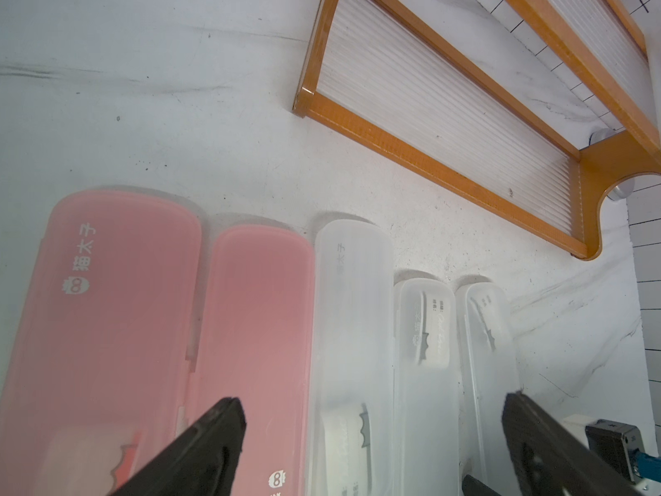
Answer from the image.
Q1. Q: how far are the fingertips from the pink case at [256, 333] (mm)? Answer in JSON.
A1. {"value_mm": 129}

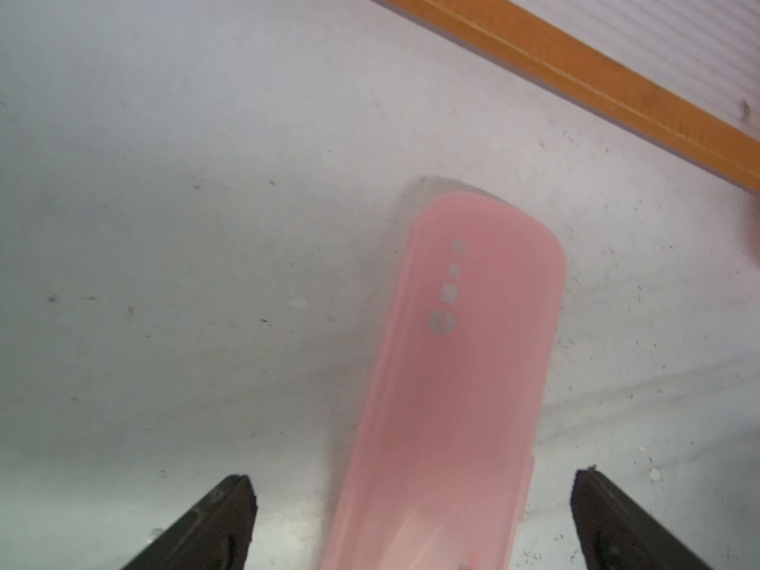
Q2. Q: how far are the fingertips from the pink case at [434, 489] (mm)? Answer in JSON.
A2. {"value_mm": 63}

